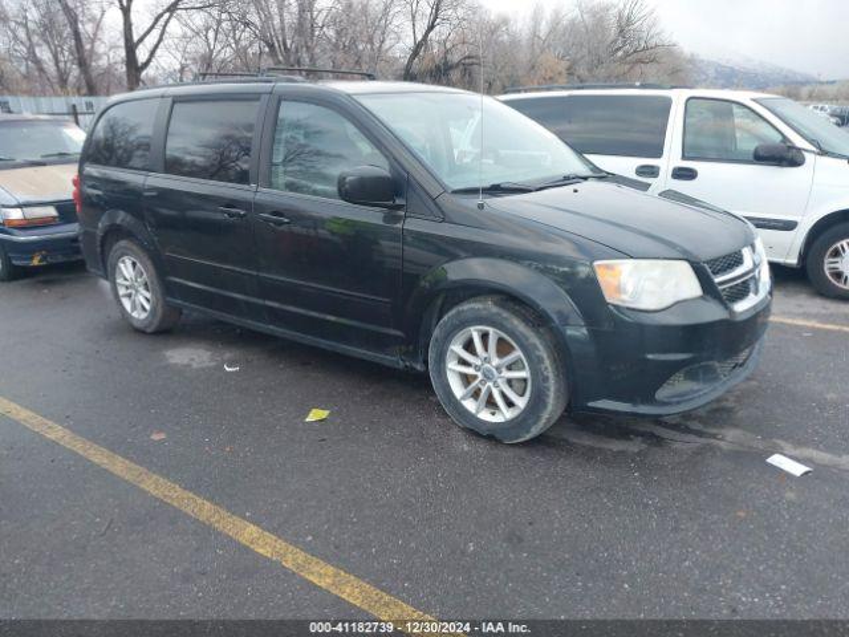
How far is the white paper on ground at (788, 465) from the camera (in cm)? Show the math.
Edge pixels: (769, 456), (806, 474)
Actual size: about 19.6 cm
Size in the image = sqrt((806 - 769)^2 + (474 - 456)^2) = 41 px
Focal length: about 670 px
Depth = focal length * actual size / size in the image = 670 * 19.6 / 41 = 320.3 cm
